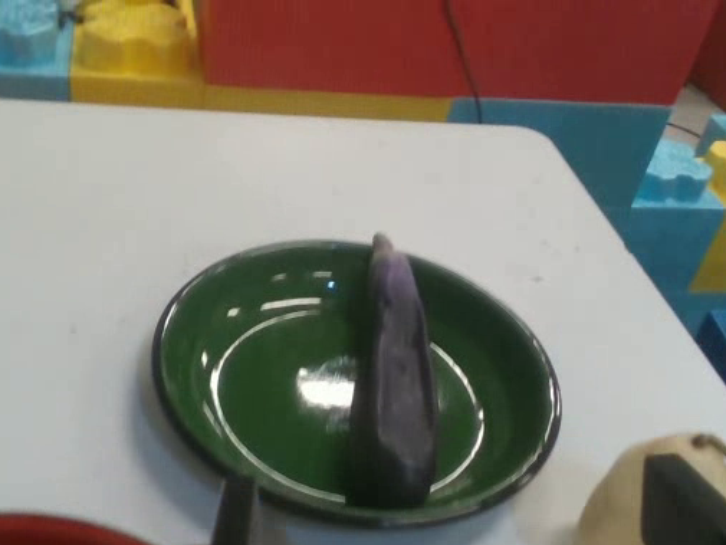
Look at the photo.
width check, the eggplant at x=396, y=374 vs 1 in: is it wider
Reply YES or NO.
YES
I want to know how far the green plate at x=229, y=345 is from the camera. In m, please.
0.511 m
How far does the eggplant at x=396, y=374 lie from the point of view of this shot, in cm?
46.4 cm
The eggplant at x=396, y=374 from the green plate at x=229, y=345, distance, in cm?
10.5 cm
